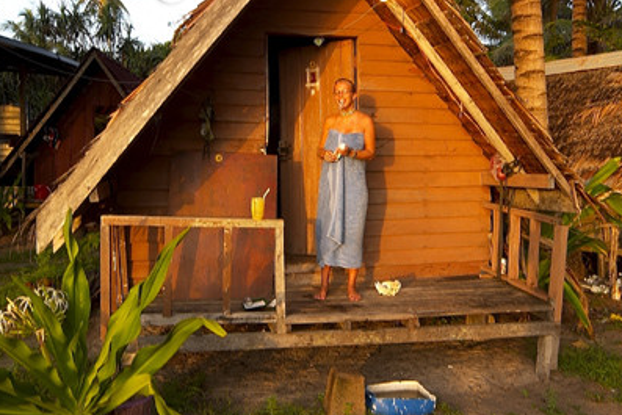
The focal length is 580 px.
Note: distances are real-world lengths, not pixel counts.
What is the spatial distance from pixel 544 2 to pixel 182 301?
57.0ft

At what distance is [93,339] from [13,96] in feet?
68.0

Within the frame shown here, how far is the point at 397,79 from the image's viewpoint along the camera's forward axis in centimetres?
626

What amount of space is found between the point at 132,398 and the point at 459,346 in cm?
362

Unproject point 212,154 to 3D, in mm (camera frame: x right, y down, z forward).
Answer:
(-964, -531, 5752)

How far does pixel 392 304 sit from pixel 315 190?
70.9 inches

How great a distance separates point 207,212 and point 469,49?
2.86m

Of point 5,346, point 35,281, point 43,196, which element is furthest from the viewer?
point 43,196

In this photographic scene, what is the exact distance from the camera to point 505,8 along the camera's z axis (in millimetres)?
27922

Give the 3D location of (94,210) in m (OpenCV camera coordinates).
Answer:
(-2.75, 0.03, 7.55)

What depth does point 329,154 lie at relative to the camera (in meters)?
5.14

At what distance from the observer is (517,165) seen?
587 centimetres

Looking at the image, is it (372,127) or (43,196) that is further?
(43,196)

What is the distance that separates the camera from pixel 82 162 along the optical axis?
435 cm

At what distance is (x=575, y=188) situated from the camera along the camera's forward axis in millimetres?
5213

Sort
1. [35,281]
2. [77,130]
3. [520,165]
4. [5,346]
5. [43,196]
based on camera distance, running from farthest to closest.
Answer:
[77,130], [43,196], [35,281], [520,165], [5,346]

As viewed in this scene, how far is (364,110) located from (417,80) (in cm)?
71

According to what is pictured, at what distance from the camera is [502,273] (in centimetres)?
645

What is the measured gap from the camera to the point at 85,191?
4280 mm

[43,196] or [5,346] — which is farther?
[43,196]

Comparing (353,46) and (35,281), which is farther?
(35,281)

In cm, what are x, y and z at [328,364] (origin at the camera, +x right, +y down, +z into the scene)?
(17, 151, 576)

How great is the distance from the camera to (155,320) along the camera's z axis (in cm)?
451
